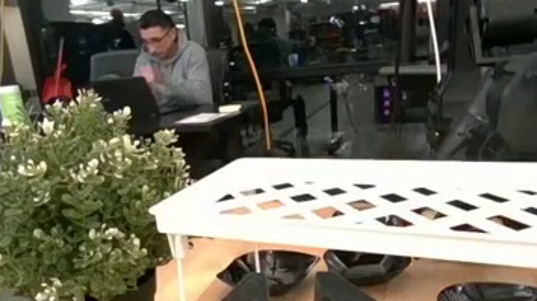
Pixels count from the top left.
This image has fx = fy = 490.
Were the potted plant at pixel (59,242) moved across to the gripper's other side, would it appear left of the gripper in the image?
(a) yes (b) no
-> b
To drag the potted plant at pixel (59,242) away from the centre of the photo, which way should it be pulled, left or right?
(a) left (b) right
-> a
